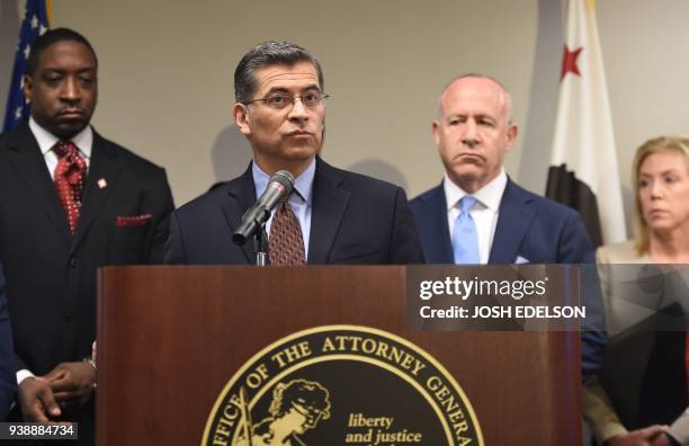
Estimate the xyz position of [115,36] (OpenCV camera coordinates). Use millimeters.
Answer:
(-1092, -888, 10397)

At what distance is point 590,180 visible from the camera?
9721mm

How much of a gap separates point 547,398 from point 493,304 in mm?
197

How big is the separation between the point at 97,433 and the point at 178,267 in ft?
1.14

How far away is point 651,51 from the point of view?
1012 centimetres

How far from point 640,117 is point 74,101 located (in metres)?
3.30

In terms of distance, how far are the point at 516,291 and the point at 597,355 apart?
0.31 m

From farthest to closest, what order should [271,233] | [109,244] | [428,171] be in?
[428,171] > [109,244] > [271,233]

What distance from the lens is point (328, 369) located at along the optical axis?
13.1 feet

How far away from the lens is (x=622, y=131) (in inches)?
400

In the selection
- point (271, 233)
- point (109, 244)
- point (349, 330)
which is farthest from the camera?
point (109, 244)

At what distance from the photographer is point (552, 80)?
1027cm

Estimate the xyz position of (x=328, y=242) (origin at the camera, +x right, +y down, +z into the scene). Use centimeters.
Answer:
(-4, 5, 535)

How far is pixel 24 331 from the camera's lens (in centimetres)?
729

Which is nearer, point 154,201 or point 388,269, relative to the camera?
point 388,269

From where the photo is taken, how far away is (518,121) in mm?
10290

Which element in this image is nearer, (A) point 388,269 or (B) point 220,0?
(A) point 388,269

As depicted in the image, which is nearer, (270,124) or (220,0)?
(270,124)

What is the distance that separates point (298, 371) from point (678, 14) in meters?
6.51

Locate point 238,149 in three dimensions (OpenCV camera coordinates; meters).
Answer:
(-0.50, -0.35, 10.35)

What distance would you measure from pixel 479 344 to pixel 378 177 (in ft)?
20.8

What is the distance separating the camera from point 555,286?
402cm

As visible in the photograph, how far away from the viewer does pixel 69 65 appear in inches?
310
